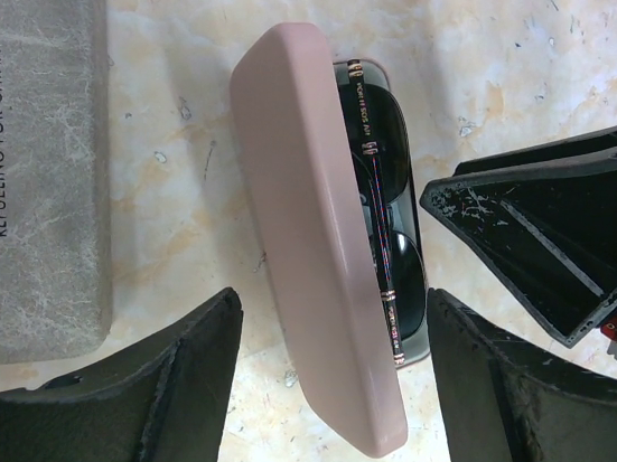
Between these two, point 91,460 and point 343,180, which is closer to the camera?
point 91,460

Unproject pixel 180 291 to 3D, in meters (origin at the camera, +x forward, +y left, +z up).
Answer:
(0.215, 0.062, -0.029)

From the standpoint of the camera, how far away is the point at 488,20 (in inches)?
9.90

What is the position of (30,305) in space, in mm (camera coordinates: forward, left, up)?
(168, 105, -28)

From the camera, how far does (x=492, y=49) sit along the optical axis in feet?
0.831

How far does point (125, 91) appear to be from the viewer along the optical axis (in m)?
0.205

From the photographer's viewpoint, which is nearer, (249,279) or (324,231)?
(324,231)

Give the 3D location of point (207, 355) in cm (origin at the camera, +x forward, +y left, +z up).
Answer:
(11.2, 2.6, -3.2)

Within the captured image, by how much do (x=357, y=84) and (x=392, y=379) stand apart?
0.131 metres

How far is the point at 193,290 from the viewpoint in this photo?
8.52 inches

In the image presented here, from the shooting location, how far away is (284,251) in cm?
19.0

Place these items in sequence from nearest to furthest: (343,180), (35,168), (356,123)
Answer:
(343,180), (35,168), (356,123)

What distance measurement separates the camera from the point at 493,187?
15.5 centimetres

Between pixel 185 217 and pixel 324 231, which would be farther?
pixel 185 217

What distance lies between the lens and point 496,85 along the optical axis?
255 millimetres

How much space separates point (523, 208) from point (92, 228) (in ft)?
0.528

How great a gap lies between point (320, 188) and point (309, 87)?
3.2 cm

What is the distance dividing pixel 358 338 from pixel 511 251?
0.215ft

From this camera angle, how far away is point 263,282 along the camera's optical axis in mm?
225

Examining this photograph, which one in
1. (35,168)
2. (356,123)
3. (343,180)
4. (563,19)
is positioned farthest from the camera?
(563,19)

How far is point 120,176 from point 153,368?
145 millimetres

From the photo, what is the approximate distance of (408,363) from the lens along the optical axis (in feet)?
0.785

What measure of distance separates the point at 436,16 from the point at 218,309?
0.684 ft
